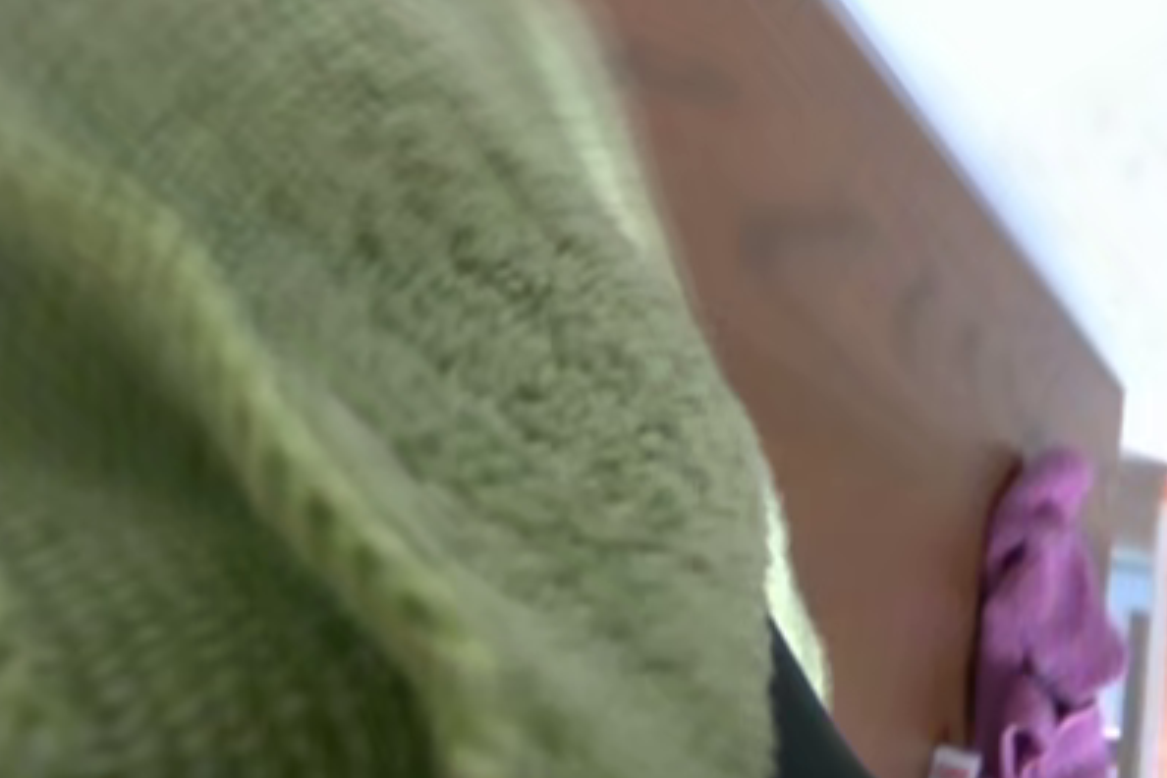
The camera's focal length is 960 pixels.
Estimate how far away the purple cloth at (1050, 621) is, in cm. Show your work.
Physical span ≈ 6.8 cm
Edge pixels: (982, 621), (1109, 621)
Span in pixels = 1109 - 982 = 127 px
Distance = focal length × physical span / span in pixels = 960 × 6.8 / 127 = 51.4 cm
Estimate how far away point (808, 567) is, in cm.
35.5
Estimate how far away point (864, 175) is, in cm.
38.5
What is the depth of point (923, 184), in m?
0.437
